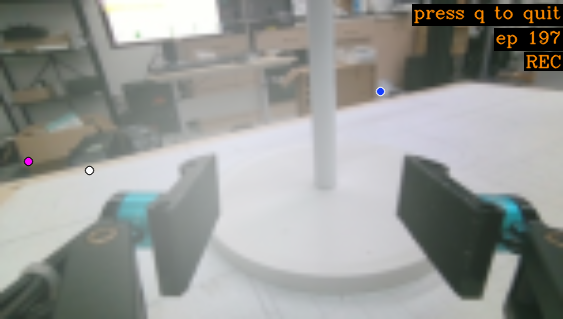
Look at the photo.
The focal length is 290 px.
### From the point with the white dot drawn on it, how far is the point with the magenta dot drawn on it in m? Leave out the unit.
2.31

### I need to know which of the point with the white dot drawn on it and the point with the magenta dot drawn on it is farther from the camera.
point with the magenta dot drawn on it

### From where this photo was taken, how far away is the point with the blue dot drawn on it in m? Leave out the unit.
2.51

